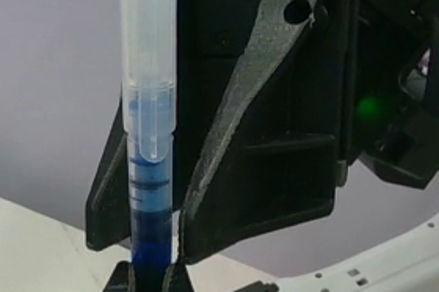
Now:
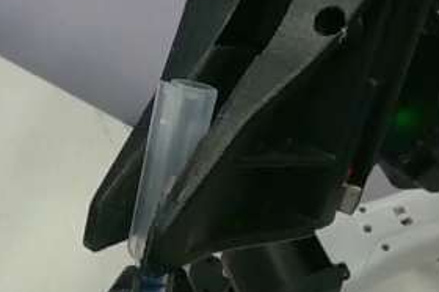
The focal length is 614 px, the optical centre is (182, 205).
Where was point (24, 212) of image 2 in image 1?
out of view
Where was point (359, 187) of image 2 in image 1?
moved
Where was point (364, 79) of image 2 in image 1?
moved
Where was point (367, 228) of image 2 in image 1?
[325, 291]
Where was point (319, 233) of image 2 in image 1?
out of view
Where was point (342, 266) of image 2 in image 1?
out of view
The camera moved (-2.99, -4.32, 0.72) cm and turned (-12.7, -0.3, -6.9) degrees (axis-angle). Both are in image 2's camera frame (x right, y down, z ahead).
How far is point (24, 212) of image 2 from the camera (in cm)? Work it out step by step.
Same point in image 1: out of view, so can't triangulate
Depth by eye ≈ 53.2 cm
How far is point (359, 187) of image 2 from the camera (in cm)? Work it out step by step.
Same point in image 1: it moved, so can't triangulate
Depth by eye ≈ 19.7 cm
